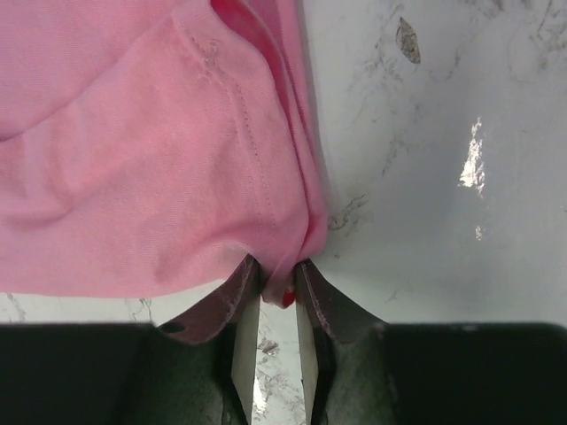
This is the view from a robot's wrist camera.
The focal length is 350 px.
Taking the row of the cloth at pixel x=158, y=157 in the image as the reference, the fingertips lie below it.
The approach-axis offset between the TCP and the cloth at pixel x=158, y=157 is 3.6 centimeters.
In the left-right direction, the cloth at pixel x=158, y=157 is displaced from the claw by 5.2 centimeters to the left.
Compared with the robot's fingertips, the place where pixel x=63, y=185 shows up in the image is higher.
